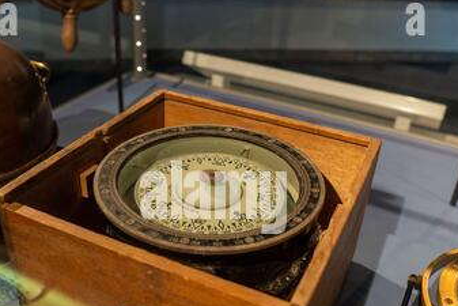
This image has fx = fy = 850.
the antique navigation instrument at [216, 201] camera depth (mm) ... 933
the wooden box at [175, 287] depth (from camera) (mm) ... 820
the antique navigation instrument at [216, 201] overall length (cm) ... 24.9
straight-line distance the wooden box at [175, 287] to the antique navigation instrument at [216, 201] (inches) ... 5.8
